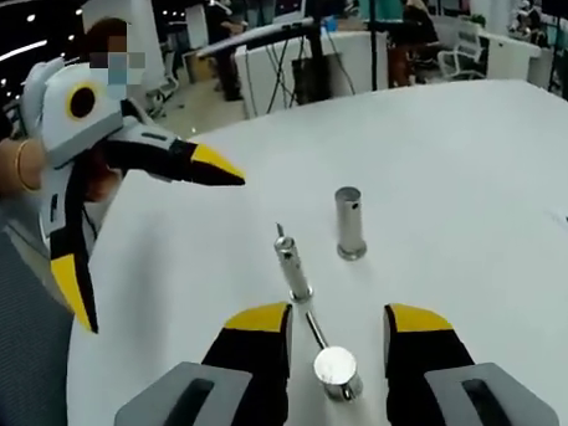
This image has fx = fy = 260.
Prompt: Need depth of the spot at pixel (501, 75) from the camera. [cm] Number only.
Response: 199.9

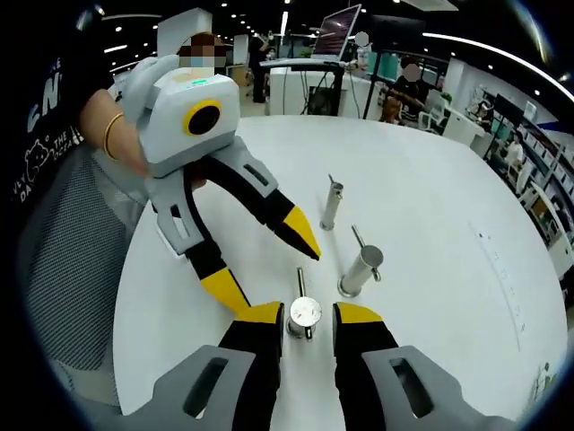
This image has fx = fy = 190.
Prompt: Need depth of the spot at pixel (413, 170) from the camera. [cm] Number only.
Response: 35.2

